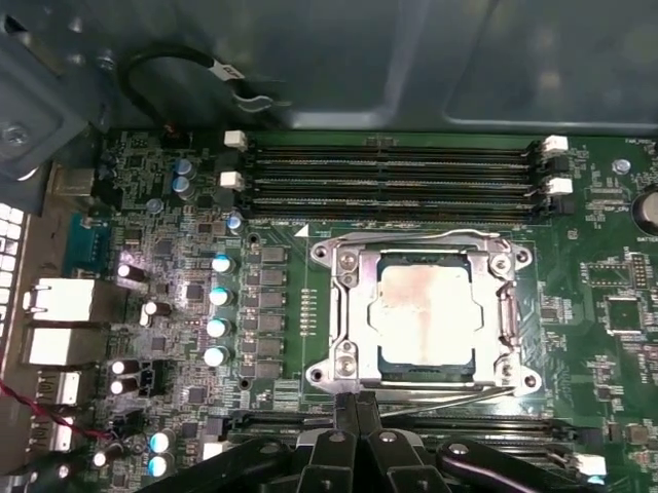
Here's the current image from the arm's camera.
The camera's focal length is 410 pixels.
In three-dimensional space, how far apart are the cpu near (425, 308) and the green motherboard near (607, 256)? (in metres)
0.093 metres or so.
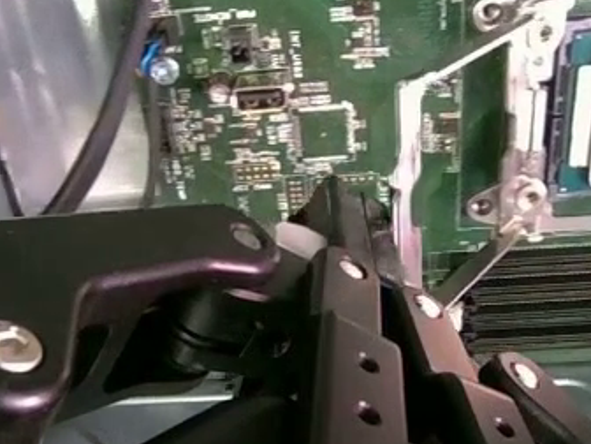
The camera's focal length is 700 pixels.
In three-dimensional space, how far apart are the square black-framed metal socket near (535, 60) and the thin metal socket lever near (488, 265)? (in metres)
0.062 metres or so.
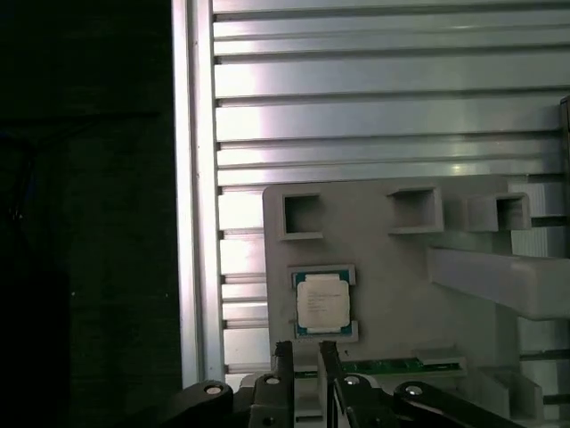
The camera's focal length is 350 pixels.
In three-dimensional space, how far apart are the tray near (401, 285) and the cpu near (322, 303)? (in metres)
0.073 metres or so.
